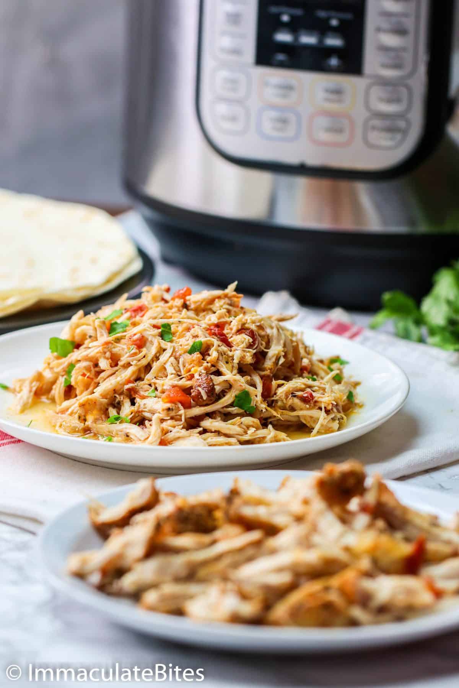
Which is bigger in real life, the control panel button near (386,131) or the shredded chicken near (188,374)?
[A] the control panel button
[B] the shredded chicken
=> [B]
